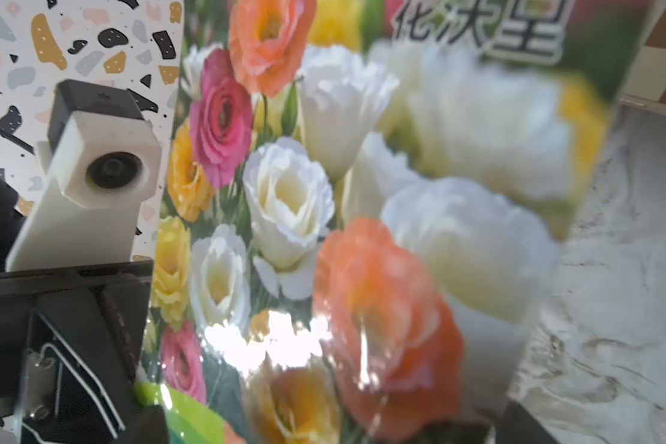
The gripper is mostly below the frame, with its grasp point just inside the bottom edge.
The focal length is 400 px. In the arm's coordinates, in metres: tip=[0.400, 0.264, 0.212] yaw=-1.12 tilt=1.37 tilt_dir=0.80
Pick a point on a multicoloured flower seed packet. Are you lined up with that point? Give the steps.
Multicoloured flower seed packet: at (410, 41)
Going straight down, the gripper lands at: (335, 424)
Gap right in the image ~ 0.067 m
Gap up in the image ~ 0.037 m
Image right, in the arm's axes = (cos(yaw), sin(yaw)) = (cos(-1.12), sin(-1.12)) = (0.436, -0.900)
Image up, in the arm's axes = (-sin(yaw), cos(yaw)) = (0.900, 0.436)
Move = gap right * image right + gap up * image up = 0.067 * (0.436, -0.900) + 0.037 * (0.900, 0.436) = (0.063, -0.044) m
Target = tip + move = (0.400, 0.264) + (0.063, -0.044) = (0.463, 0.220) m
Length of the move = sqrt(0.063**2 + (-0.044)**2) = 0.077 m
Lined up (within 0.02 m)? 0.077 >= 0.02, so no
